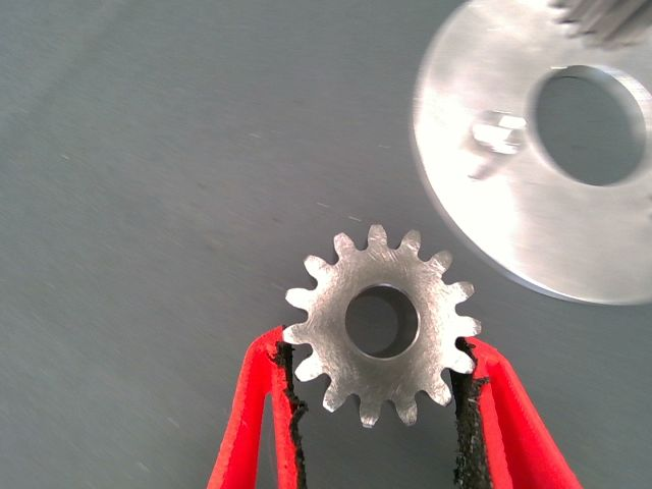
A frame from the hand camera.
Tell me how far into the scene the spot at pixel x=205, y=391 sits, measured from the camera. 12.5 centimetres
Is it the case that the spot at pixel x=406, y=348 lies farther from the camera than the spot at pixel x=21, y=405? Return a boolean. False
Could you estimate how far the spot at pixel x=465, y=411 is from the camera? 7.6 centimetres
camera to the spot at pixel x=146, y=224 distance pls 13.4 centimetres
